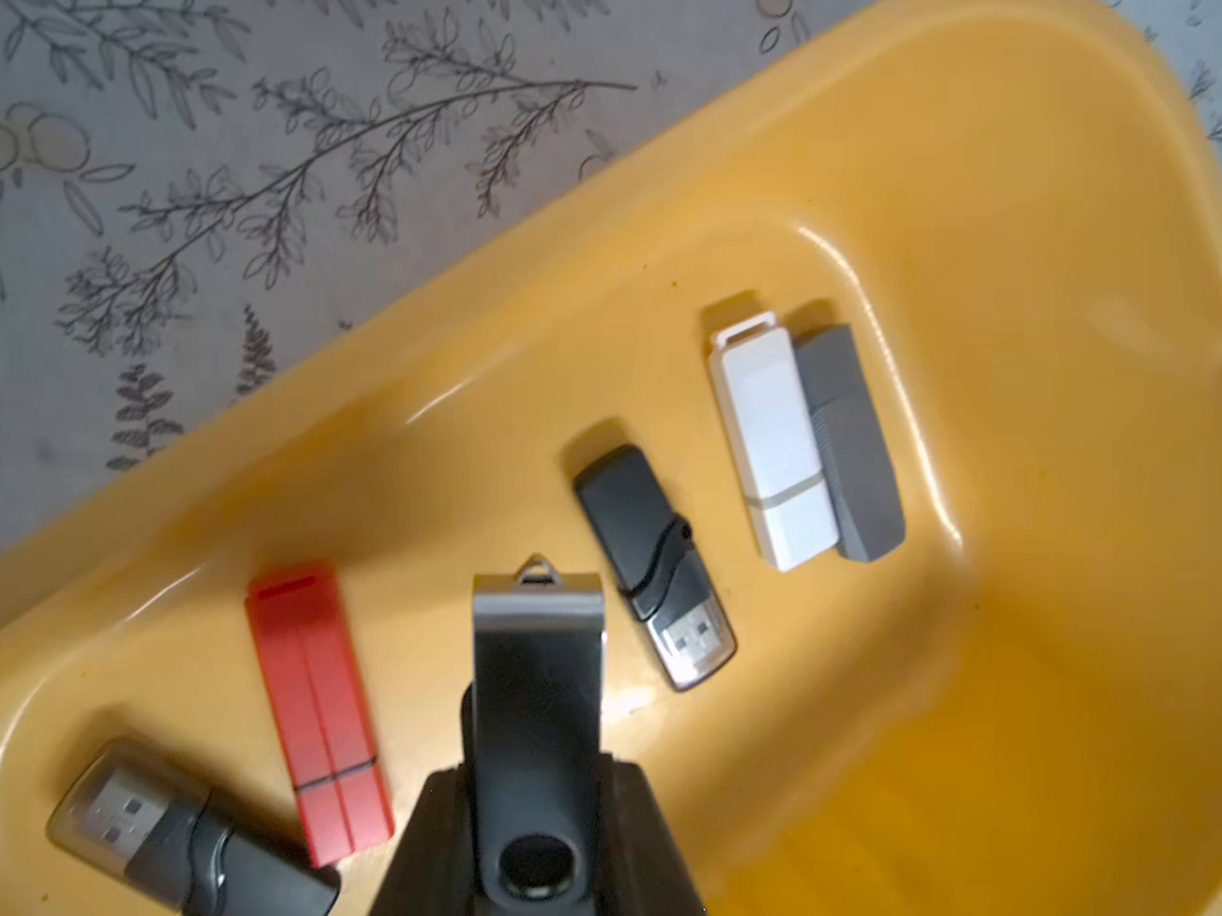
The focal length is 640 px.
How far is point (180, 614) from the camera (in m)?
0.121
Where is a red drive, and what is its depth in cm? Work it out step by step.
Position in the image: (297, 628)
Opposite edges: (285, 571), (357, 850)
Span in the image = √((357 - 285)² + (850 - 571)²) = 288 px
True span ≈ 5.6 cm
Distance from the camera = focal length · true span / span in the image = 640 · 5.6 / 288 = 12.4 cm
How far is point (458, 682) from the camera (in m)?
0.138
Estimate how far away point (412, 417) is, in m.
0.129
